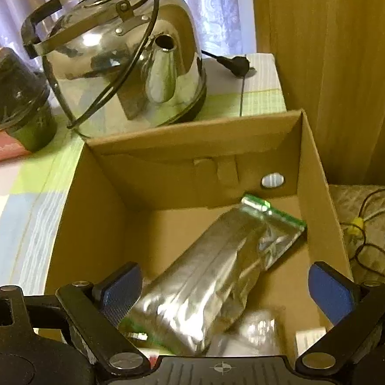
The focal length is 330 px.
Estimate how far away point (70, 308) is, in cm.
7.3
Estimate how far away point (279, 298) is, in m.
0.312
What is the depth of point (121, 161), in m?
0.312
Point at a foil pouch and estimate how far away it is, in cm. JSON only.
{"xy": [210, 279], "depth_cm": 26.2}
